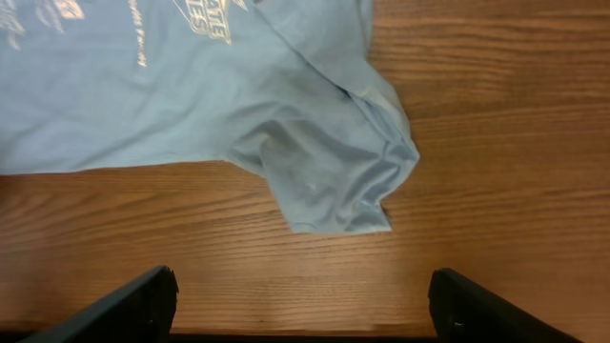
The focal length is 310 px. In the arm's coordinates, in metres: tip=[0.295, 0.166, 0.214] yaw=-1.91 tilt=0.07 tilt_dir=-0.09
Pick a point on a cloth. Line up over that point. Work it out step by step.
Cloth: pixel (147, 82)
Going straight down, the gripper lands at: (308, 126)
Offset right in the image ≈ -0.155 m
Offset up in the image ≈ 0.043 m
Image right, in the arm's axes = (cos(yaw), sin(yaw)) = (cos(-1.91), sin(-1.91)) = (-0.333, -0.943)
Image up, in the arm's axes = (-sin(yaw), cos(yaw)) = (0.943, -0.333)
Move = offset right · image right + offset up · image up = -0.155 · (-0.333, -0.943) + 0.043 · (0.943, -0.333) = (0.092, 0.132) m
Goal = tip + move = (0.295, 0.166) + (0.092, 0.132) = (0.387, 0.298) m
Distance to move = √(0.092² + 0.132²) = 0.161 m
Lined up to begin with (within 0.02 m)? 0.161 ≥ 0.02, so no
